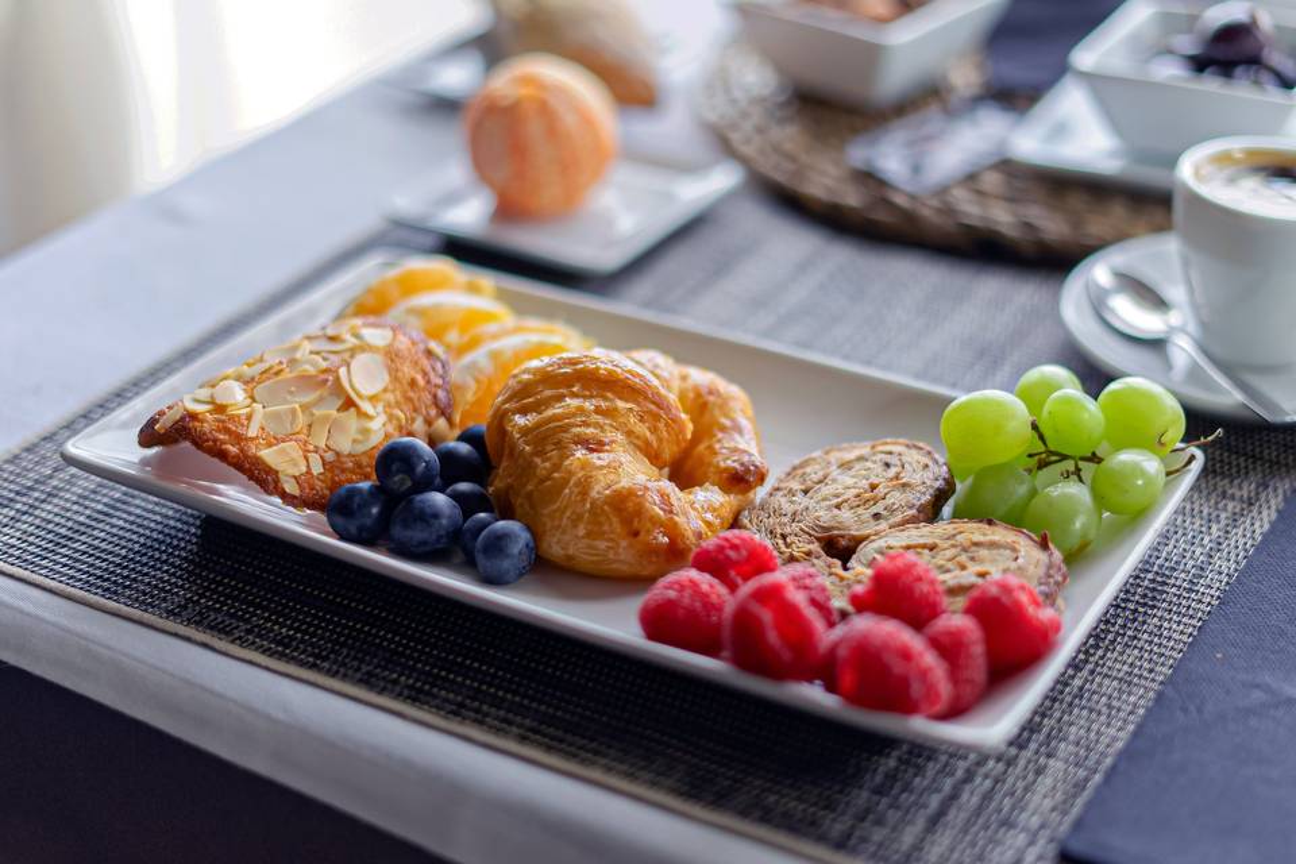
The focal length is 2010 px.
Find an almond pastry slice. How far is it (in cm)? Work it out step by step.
Position in the image: (315, 408)
Edges: (142, 446), (447, 373)
Apparent size = √((447 − 142)² + (446 − 373)²) = 314 px
Actual size ≈ 8.9 cm
Depth = focal length × actual size ÷ apparent size = 2010 × 8.9 ÷ 314 = 57.0 cm
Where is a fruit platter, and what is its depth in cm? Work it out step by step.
Position in the image: (679, 485)
Edges: (88, 428), (1133, 566)
Apparent size = √((1133 − 88)² + (566 − 428)²) = 1054 px
Actual size ≈ 28.8 cm
Depth = focal length × actual size ÷ apparent size = 2010 × 28.8 ÷ 1054 = 54.9 cm
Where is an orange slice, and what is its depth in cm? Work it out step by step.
Position in the image: (417, 285)
Edges: (343, 312), (489, 280)
Apparent size = √((489 − 343)² + (312 − 280)²) = 149 px
Actual size ≈ 4.8 cm
Depth = focal length × actual size ÷ apparent size = 2010 × 4.8 ÷ 149 = 64.8 cm
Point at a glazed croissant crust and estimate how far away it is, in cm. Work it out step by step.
Position in the image: (621, 458)
Edges: (486, 444), (764, 469)
Apparent size = √((764 − 486)² + (469 − 444)²) = 279 px
Actual size ≈ 7.7 cm
Depth = focal length × actual size ÷ apparent size = 2010 × 7.7 ÷ 279 = 55.5 cm
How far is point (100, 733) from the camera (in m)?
0.537
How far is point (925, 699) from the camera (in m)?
0.460
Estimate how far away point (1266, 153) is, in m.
0.643
